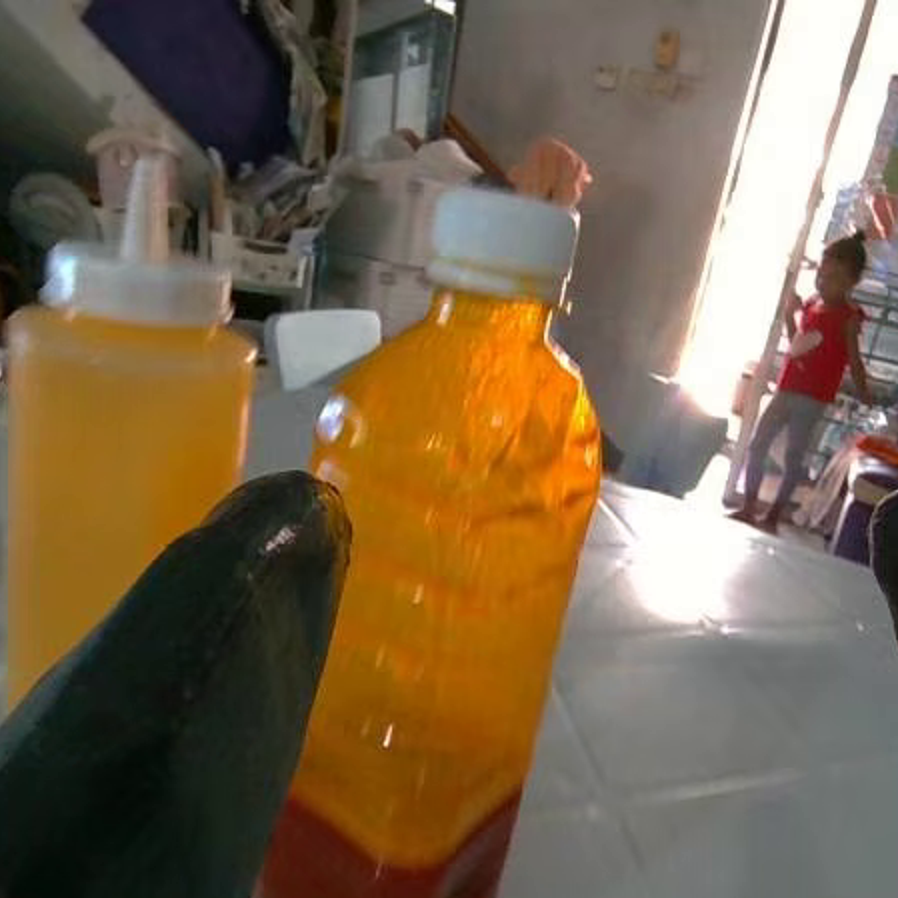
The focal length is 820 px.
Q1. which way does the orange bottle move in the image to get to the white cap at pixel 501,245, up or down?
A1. up

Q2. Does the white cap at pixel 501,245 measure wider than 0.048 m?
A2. No

